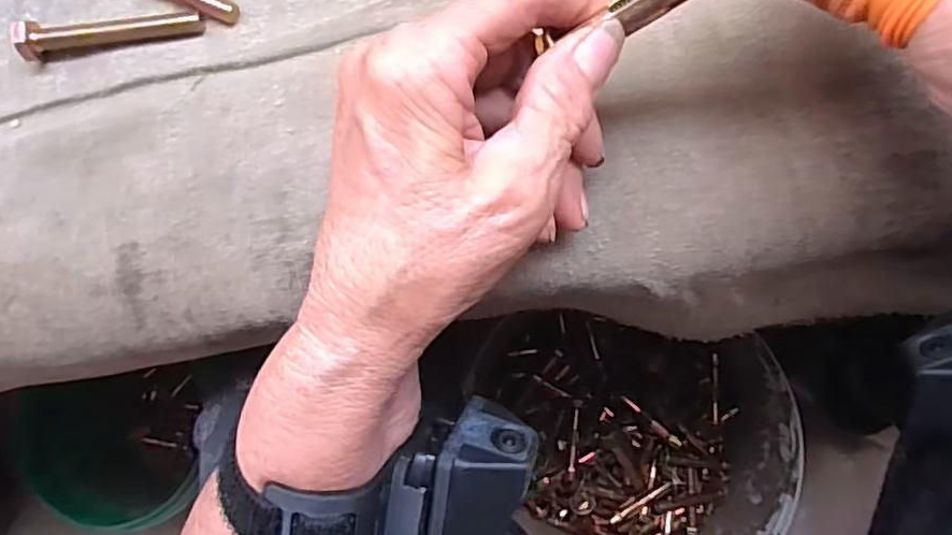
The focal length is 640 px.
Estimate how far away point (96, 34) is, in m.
0.228
